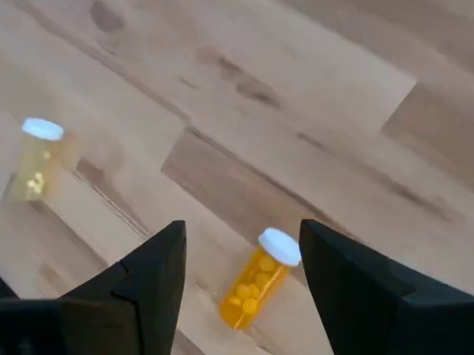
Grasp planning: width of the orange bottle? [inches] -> roughly 0.9 inches
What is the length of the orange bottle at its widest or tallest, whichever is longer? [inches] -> roughly 2.7 inches
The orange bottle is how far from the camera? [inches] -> roughly 7.8 inches
